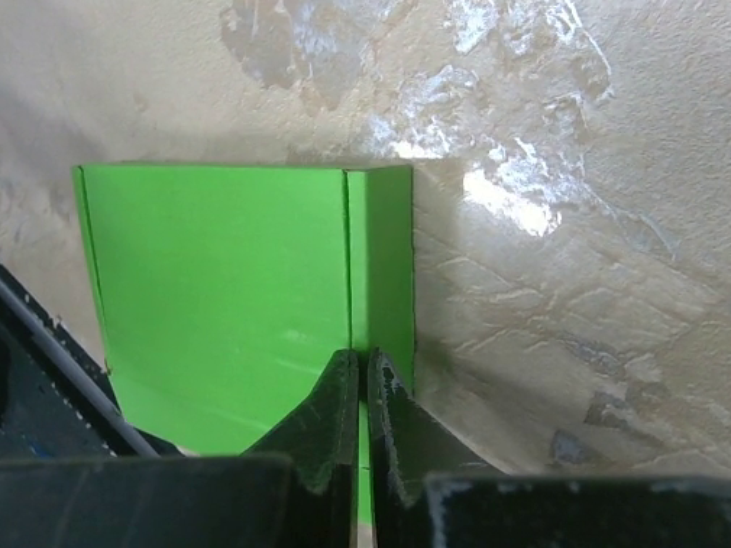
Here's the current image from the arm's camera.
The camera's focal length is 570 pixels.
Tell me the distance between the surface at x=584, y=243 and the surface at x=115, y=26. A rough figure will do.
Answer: 20 centimetres
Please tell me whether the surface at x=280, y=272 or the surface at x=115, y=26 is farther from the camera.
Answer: The surface at x=115, y=26
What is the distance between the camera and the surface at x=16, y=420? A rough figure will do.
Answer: 37 centimetres
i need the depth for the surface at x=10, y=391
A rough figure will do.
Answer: 37 centimetres
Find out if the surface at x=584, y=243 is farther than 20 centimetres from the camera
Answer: No
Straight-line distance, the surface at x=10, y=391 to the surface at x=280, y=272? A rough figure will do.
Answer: 31 centimetres
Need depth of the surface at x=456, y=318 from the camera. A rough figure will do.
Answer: 16 centimetres
